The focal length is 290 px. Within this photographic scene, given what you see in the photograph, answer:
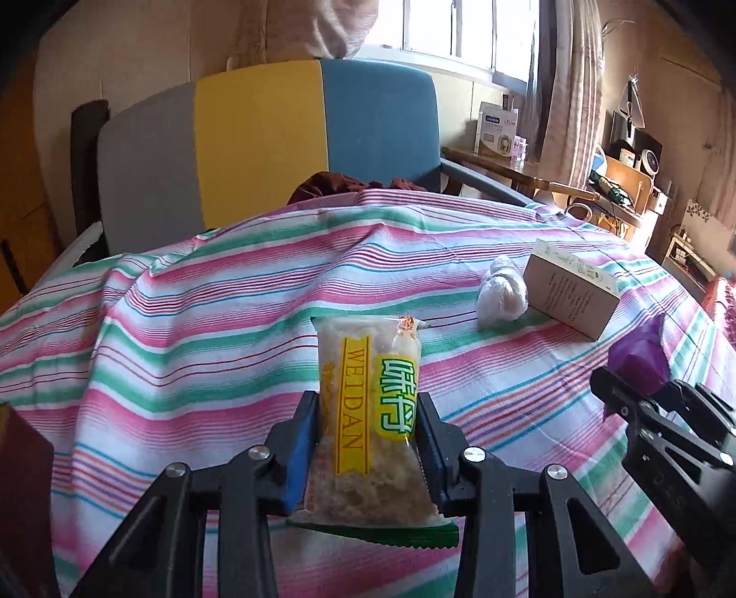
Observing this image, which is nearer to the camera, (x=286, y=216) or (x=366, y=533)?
(x=366, y=533)

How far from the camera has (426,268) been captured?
0.274 metres

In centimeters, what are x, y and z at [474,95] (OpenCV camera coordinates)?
(49.8, -96.9, 102.5)

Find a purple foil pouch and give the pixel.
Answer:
[642,354]

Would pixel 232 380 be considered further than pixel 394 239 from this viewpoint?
No

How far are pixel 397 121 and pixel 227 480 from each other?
92.9 cm

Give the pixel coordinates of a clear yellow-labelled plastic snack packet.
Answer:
(370,417)

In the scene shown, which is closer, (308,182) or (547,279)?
(547,279)

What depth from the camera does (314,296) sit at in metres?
0.216

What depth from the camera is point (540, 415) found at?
146 millimetres

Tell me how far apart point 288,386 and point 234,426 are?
40 millimetres

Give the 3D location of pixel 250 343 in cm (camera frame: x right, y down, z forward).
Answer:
(-8.0, 3.0, 18.2)

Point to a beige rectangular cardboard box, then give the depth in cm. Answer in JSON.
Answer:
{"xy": [570, 291], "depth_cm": 20.7}

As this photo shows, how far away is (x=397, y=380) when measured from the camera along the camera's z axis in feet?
0.333

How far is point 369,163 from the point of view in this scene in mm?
783

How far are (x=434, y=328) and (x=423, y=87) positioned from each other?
0.911 meters

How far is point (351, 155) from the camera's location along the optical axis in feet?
2.488

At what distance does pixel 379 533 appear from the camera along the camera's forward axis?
0.069m

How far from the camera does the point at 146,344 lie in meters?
0.174

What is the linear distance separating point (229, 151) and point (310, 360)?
29.45 inches
